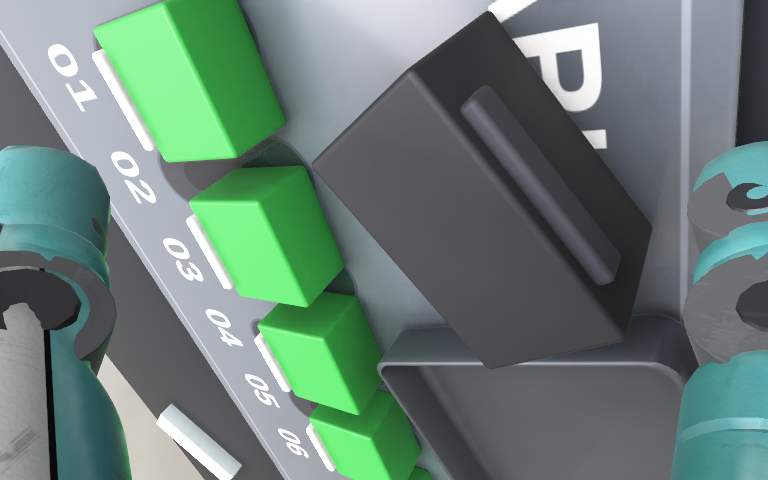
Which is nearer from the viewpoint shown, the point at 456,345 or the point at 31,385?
the point at 31,385

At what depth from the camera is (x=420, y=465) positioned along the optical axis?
1.165 ft

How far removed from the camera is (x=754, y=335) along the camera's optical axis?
2.57 inches

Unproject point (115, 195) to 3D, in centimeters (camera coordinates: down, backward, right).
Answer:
(-3.1, -35.0, -18.8)

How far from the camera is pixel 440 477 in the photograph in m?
0.350

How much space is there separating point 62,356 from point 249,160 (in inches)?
7.80

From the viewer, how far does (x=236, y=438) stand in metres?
0.585

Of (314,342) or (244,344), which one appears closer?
(314,342)

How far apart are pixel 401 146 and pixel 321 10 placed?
0.084 m

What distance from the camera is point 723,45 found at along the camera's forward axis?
129 mm

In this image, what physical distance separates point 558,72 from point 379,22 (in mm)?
64

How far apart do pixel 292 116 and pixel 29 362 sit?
6.83 inches

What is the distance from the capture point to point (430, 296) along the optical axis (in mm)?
159

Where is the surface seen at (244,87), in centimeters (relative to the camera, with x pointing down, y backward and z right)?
(-6.2, -20.3, -5.7)

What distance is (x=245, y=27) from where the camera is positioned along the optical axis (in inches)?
7.94

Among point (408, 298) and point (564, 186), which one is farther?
point (408, 298)

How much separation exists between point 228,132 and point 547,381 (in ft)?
0.587

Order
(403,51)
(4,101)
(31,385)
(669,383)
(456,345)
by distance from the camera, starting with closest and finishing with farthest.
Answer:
(31,385)
(403,51)
(669,383)
(456,345)
(4,101)

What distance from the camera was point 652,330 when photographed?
0.578 feet

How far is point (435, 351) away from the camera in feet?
0.763

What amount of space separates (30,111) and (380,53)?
0.325 metres

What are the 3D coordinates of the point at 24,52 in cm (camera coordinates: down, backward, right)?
(-11.3, -30.2, -21.7)

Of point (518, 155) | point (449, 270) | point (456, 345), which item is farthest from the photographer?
point (456, 345)
